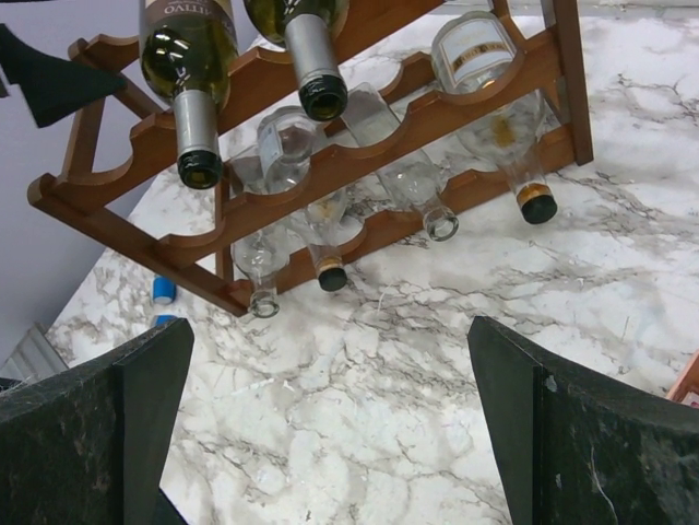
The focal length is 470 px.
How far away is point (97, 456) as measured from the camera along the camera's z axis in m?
0.09

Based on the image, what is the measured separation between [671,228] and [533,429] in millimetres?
383

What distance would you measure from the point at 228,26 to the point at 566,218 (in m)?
0.34

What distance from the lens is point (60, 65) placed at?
1.290ft

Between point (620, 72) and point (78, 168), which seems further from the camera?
point (620, 72)

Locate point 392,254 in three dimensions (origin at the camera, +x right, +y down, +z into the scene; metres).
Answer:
(0.047, -0.009, 0.519)

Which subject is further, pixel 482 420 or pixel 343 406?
pixel 343 406

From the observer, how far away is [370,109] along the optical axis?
55.4 cm

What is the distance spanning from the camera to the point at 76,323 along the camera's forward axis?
29.48 inches

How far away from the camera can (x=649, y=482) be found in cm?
6.1

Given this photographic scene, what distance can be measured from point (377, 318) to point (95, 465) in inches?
16.14

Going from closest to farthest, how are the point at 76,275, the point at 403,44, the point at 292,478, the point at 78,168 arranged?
the point at 78,168
the point at 292,478
the point at 403,44
the point at 76,275

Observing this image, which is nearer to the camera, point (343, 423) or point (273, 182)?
point (343, 423)

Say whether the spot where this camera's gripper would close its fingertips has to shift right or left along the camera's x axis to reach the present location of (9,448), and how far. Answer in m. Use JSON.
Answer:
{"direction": "left", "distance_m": 0.044}

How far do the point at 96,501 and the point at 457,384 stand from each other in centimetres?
36.8

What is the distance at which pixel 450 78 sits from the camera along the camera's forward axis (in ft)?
1.59

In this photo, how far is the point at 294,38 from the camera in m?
0.30

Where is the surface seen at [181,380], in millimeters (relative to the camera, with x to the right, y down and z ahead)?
(-50, 35, 140)

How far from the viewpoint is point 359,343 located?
489 mm

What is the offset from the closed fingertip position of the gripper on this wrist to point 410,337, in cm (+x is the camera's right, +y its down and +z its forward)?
(6.5, 5.4, 31.6)

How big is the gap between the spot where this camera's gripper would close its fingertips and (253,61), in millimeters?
240

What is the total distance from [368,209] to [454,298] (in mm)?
162

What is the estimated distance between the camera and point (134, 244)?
45.2 centimetres

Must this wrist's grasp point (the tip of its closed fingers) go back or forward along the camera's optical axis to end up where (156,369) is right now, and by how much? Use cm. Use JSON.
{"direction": "back", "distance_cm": 2.9}

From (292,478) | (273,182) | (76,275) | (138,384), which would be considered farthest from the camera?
(76,275)

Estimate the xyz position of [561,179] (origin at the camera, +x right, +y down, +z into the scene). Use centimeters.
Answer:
(20.8, -8.1, 46.3)

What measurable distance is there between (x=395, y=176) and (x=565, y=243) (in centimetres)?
17.2
